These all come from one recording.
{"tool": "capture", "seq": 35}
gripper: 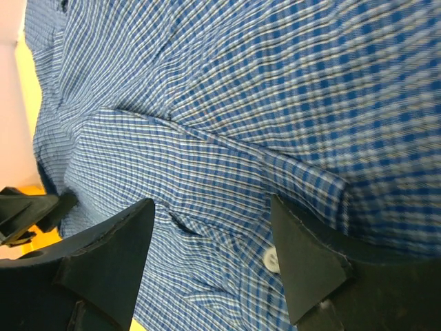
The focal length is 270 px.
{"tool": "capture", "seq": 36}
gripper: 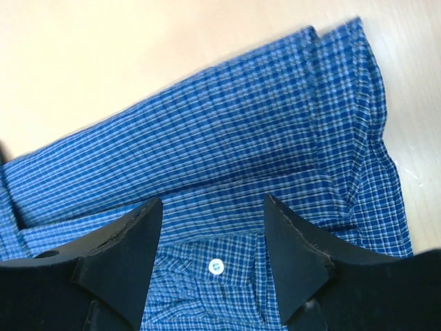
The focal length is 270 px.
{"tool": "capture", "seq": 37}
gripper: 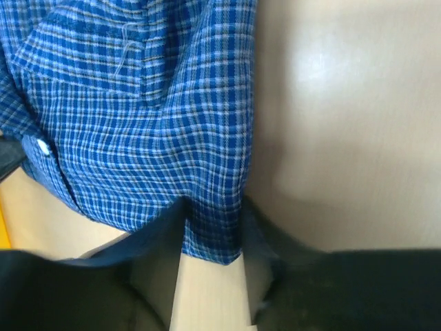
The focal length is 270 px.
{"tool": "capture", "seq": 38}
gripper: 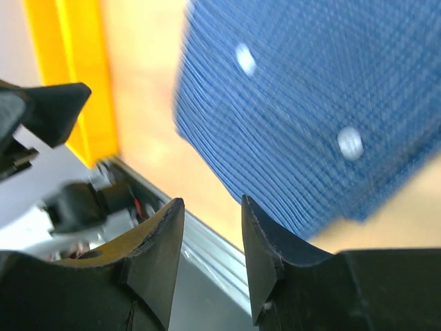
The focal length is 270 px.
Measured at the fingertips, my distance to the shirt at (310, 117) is 82 mm.
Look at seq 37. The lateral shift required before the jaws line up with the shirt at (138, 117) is 42 mm left.
